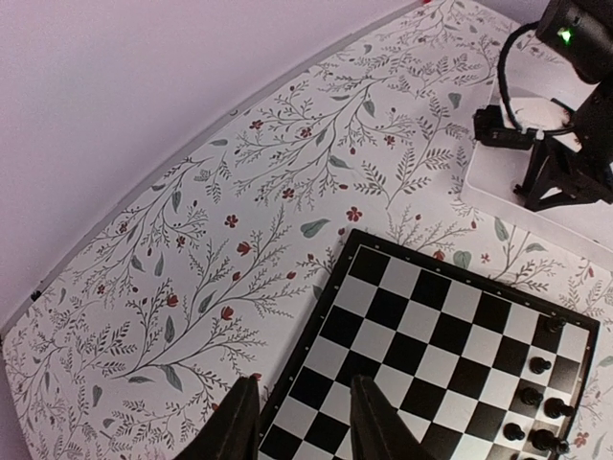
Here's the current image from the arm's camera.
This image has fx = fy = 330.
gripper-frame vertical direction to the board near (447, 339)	Down
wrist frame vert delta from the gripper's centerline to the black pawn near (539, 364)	Down by 12.1 cm
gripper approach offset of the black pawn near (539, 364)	8.6 cm
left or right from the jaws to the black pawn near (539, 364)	Right
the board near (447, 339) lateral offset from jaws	Right by 12.7 cm
